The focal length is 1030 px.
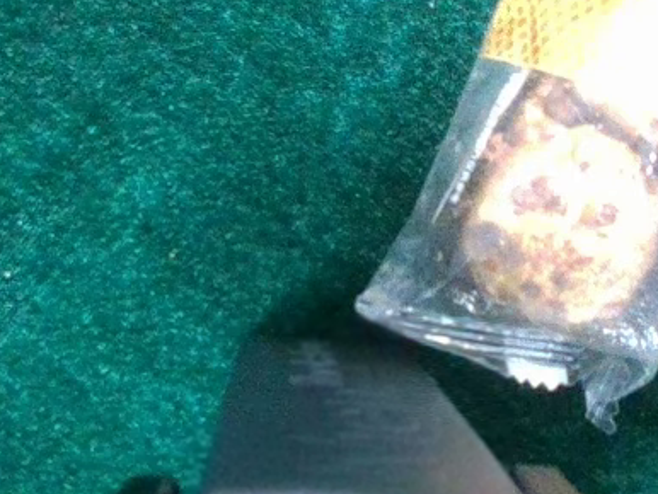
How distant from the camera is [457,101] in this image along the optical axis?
0.188m

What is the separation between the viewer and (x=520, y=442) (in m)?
0.198

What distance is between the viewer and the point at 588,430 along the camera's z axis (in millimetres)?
198

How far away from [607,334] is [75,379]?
9.7cm

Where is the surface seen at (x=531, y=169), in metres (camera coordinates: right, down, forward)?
(0.032, -0.012, 0.164)

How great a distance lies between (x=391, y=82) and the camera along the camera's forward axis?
0.188 m

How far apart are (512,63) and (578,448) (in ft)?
0.250

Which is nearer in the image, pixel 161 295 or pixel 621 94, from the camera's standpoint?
pixel 621 94

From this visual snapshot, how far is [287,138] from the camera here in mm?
189

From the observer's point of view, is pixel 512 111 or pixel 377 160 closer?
pixel 512 111

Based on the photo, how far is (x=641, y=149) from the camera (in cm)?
16.1

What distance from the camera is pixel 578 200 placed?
0.163 meters

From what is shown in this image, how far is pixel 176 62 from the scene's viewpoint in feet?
0.613

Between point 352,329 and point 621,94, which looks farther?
point 352,329

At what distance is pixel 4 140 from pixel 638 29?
0.362 ft

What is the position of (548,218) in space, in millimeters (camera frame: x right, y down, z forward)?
(34, -4, 164)

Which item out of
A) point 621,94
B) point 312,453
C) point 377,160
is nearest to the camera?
point 312,453

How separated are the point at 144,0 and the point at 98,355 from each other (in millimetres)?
66

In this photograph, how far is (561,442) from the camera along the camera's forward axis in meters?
0.198

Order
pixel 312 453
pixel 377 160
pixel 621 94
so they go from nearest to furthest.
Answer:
1. pixel 312 453
2. pixel 621 94
3. pixel 377 160

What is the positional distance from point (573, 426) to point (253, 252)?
69mm

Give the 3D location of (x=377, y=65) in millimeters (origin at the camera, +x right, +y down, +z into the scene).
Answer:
(9, -32, 187)

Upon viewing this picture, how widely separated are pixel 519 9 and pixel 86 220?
0.279ft
